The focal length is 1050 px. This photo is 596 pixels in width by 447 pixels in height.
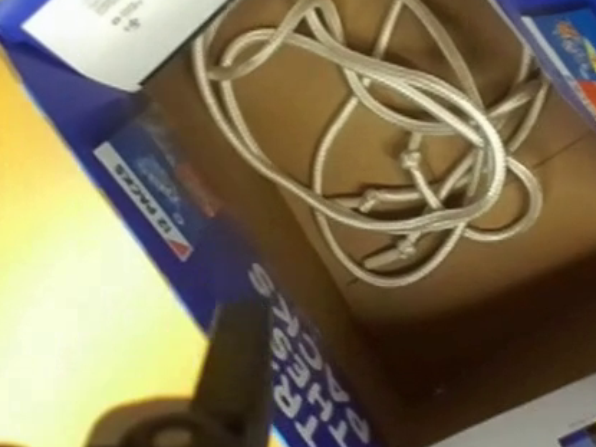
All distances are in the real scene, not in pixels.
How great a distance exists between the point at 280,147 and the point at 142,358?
14.3cm

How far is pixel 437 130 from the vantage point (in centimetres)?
50.8

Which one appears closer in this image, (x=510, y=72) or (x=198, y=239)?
(x=198, y=239)

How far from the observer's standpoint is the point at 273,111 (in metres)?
0.531

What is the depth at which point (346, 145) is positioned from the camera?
528 mm

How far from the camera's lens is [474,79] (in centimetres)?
51.7

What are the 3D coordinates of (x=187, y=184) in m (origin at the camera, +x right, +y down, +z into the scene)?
(-0.043, -0.015, 0.415)

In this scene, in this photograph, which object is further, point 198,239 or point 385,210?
point 385,210

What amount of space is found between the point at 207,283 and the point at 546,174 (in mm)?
233

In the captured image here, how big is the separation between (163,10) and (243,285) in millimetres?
106

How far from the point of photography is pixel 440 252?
0.523 meters

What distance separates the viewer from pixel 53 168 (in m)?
0.567

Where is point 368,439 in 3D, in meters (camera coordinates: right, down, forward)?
(0.028, 0.083, 0.410)

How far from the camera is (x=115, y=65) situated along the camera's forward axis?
15.97 inches

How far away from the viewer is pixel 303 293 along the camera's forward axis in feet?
1.497

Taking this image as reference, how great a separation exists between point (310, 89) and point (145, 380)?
186 mm

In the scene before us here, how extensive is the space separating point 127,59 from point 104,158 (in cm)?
7.3

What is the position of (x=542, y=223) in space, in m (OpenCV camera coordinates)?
(0.122, 0.000, 0.519)

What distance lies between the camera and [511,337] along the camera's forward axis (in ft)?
1.742
